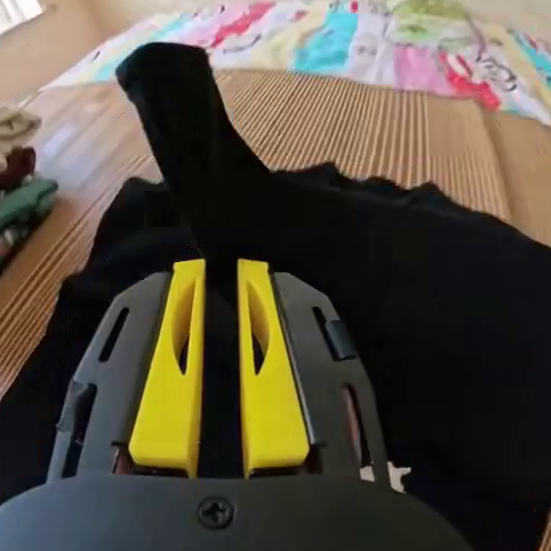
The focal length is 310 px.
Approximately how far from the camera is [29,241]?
1.195 feet

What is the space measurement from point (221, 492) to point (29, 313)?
1.250 ft

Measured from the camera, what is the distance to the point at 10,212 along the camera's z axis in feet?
1.076

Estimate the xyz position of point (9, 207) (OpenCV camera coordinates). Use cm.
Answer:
(-37.2, -9.9, 33.0)

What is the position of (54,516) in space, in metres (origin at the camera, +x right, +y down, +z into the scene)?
(-0.036, 0.043, 0.036)

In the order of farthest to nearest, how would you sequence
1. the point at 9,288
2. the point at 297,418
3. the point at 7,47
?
1. the point at 7,47
2. the point at 9,288
3. the point at 297,418

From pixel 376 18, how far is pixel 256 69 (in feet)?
1.950

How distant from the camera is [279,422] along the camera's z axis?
0.223ft

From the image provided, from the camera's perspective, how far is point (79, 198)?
411mm

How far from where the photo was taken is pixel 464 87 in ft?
1.730

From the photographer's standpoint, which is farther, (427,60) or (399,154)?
(427,60)

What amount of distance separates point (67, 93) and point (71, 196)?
604mm

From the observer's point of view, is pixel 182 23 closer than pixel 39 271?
No

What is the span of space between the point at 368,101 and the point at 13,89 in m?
1.576

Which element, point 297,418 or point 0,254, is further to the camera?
point 0,254

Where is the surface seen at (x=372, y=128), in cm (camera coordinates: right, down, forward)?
(15.5, -22.1, 44.3)

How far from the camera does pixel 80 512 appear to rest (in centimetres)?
3.8

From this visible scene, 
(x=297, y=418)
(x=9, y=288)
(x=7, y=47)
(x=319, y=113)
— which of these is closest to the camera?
(x=297, y=418)

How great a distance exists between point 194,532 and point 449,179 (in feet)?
1.451

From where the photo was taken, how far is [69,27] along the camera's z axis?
1.095 m

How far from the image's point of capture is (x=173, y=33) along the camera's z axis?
901 mm

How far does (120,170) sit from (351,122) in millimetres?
375

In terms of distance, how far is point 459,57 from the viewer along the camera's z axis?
2.048 ft
